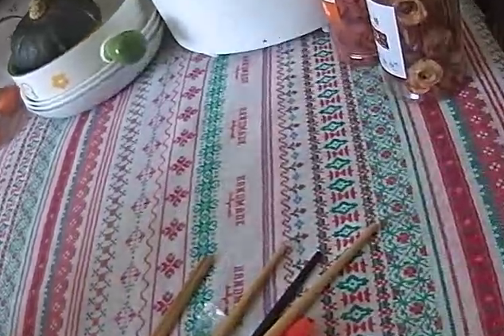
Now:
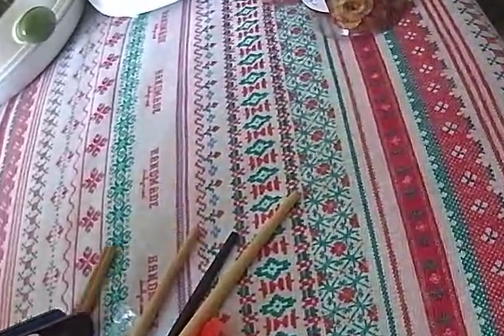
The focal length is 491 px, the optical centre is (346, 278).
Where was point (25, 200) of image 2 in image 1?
[102, 205]
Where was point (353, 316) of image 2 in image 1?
[422, 325]
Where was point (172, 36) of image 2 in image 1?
[254, 79]
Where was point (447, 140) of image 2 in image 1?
[500, 193]
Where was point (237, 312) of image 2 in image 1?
[320, 317]
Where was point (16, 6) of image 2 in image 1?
[107, 26]
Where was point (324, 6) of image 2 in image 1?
[403, 73]
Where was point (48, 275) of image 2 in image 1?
[127, 274]
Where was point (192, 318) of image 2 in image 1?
[278, 320]
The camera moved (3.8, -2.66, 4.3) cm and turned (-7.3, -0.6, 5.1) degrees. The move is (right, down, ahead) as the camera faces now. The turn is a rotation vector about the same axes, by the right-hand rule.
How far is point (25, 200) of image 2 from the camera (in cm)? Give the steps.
In image 1: (102, 205)
Lens distortion: too large to triangulate
Depth ≈ 29.0 cm
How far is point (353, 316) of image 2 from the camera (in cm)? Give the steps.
In image 1: (422, 325)
Lens distortion: small
With the camera's turn undone = (422, 325) rotated by (7.3, 0.6, -5.1) degrees = (428, 255)
Parallax in x = 428 - 353 = 75 px
Pixels from centre = 428 - 346 = 82 px
Depth = (focal length · move right - pixels from centre · move ahead) / parallax = (491 · 3.8 - 82 · 4.3) / 75 = (1865.8 - 352.6) / 75 = 1513.2 / 75 = 20.2 cm
